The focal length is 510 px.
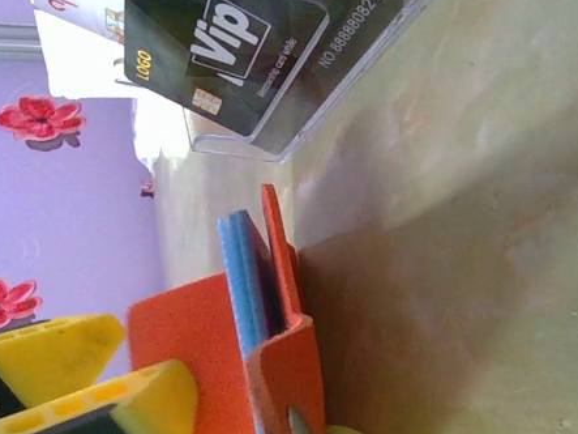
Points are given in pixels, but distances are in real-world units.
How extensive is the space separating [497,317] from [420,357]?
1.07 inches

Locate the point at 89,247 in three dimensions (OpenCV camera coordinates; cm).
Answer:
(-28.9, 4.5, 74.5)

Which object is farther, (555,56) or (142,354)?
(142,354)

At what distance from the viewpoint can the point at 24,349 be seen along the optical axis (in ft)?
0.77

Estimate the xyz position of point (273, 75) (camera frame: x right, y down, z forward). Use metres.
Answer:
(-0.004, -0.036, 0.135)

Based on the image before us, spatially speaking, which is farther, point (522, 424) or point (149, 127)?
point (149, 127)

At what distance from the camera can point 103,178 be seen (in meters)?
0.78

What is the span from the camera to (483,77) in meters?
0.08

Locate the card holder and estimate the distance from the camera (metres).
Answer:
[286,386], 0.074 metres

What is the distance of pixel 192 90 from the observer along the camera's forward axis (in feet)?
0.51

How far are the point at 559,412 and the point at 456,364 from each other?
0.079 feet

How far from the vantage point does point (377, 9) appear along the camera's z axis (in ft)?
0.34

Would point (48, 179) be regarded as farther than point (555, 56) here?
Yes

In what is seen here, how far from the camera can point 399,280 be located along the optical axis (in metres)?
0.11

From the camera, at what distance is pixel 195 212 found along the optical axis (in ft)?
1.22

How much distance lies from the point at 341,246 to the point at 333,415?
0.06 metres

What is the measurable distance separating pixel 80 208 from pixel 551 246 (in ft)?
2.52

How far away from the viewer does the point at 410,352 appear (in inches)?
4.28
